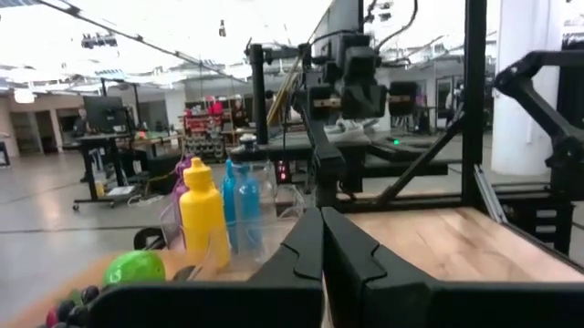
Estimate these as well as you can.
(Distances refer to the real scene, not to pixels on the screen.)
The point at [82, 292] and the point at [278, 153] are 0.84 m apart.
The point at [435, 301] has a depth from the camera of 0.04 m.
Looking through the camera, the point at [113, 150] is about 4.24 m away.
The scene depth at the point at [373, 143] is 1.20 m.
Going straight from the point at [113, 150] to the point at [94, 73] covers 2.17 m.
